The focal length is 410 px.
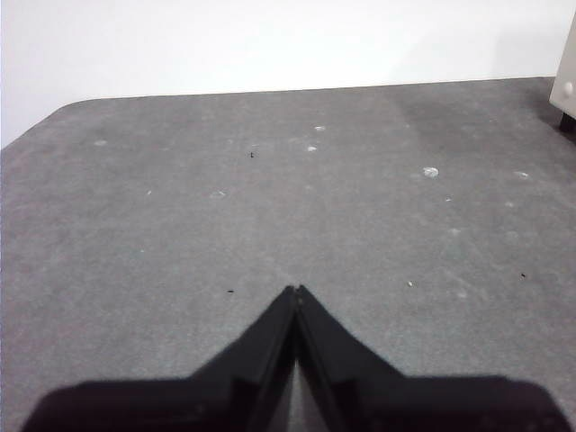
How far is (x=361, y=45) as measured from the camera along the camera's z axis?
0.709 metres

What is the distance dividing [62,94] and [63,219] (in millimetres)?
444

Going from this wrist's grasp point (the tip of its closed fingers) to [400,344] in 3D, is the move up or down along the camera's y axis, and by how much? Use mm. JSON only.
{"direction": "down", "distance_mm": 51}

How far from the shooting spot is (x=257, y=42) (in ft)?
2.296

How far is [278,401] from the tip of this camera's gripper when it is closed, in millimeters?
33

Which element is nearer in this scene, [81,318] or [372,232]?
[81,318]

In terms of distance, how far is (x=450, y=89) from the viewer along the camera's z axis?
0.696 metres

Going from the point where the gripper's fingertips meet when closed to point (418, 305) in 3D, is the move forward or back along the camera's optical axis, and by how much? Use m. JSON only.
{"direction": "forward", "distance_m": 0.162}

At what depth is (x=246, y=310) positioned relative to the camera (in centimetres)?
28.8

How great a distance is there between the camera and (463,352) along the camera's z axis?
251 mm

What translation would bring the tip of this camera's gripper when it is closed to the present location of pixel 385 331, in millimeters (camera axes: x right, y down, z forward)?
(58, 46, 144)

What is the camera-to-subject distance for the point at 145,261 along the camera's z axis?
0.339 m

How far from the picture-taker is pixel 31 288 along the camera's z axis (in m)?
0.317

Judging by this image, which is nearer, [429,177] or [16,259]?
[16,259]

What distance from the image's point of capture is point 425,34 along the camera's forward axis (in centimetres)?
70.3

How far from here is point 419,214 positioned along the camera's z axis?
379mm

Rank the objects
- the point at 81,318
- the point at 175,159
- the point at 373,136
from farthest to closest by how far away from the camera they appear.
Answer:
the point at 373,136, the point at 175,159, the point at 81,318

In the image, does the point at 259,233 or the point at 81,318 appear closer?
the point at 81,318

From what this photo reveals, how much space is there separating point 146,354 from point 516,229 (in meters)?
0.310

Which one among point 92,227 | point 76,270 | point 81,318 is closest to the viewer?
point 81,318

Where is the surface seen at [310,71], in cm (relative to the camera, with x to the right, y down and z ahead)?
(2.9, -25.9, 73.0)

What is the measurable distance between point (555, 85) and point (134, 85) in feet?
2.149

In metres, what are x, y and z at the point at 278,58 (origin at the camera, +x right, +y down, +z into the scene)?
(-0.028, -0.277, 0.715)

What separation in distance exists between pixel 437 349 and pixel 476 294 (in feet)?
0.201

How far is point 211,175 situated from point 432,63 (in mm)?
484

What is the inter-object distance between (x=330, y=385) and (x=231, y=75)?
724 millimetres

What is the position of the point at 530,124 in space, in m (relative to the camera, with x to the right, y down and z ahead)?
(0.316, -0.123, 0.550)
